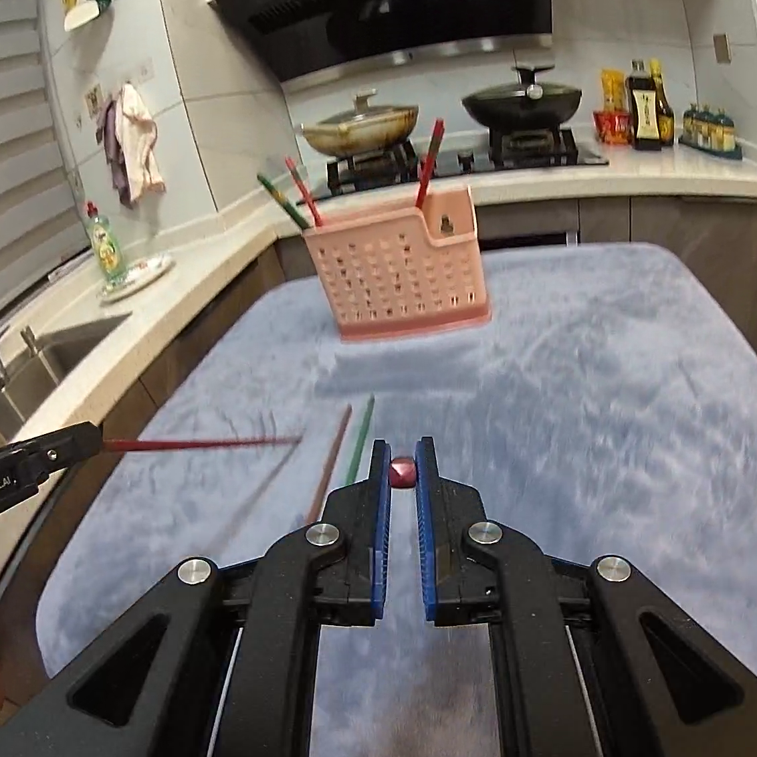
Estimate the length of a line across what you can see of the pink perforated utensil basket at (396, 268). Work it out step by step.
Actual size: about 17.9 cm
Opposite edges: (322, 284), (479, 252)
Size in pixels = sqrt((479 - 322)^2 + (284 - 252)^2) = 160 px
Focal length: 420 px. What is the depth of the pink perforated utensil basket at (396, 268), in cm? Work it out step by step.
Distance = focal length * actual size / size in pixels = 420 * 17.9 / 160 = 47.0 cm
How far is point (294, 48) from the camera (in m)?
1.007
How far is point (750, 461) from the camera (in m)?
0.224
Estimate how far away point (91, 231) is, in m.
0.831
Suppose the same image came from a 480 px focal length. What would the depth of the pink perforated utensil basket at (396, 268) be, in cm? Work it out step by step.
Distance = focal length * actual size / size in pixels = 480 * 17.9 / 160 = 53.7 cm
